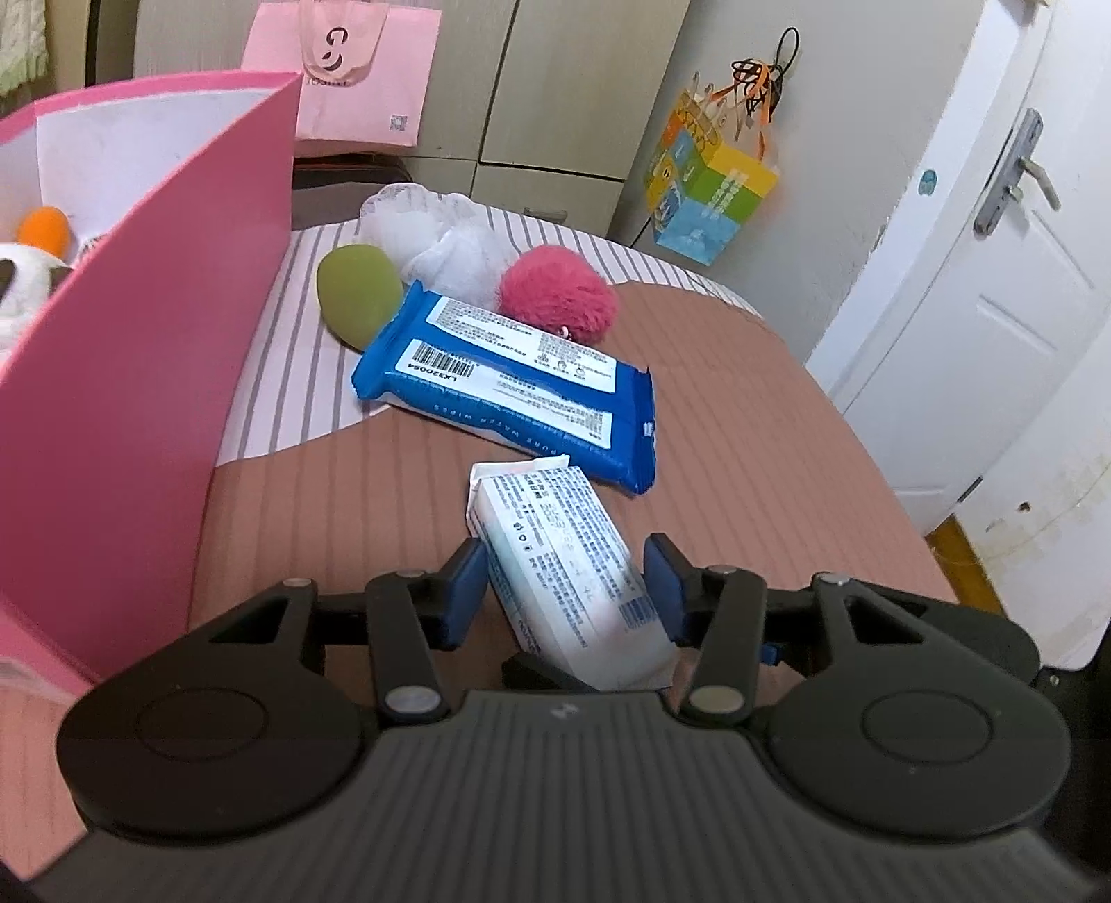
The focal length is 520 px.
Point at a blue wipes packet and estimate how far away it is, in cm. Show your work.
Location: (530, 390)
Opposite edges: (378, 336), (653, 431)
Size in pixels = √((653 − 378)² + (431 − 336)²) = 291 px
Real size ≈ 12.6 cm
Depth = focal length × real size ÷ size in pixels = 520 × 12.6 ÷ 291 = 22.5 cm
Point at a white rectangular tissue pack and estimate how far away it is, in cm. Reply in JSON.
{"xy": [564, 578], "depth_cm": 14.8}
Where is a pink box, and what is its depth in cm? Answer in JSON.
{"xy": [117, 390], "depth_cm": 8.1}
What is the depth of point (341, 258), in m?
0.216
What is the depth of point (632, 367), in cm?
25.6
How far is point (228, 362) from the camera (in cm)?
17.4
